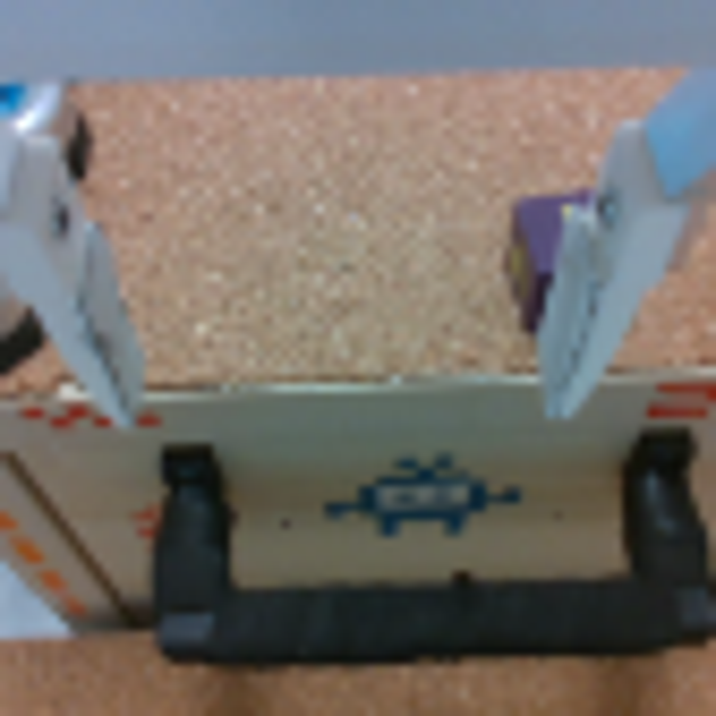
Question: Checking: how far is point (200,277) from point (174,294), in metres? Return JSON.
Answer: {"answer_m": 0.012}

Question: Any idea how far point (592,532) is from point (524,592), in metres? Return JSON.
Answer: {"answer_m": 0.114}

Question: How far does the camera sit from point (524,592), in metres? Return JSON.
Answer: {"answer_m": 0.343}

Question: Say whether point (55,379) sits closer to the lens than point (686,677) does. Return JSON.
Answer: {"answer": true}

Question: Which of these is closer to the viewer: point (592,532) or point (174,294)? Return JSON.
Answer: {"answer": "point (174,294)"}

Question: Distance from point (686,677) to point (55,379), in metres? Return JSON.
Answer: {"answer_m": 0.359}

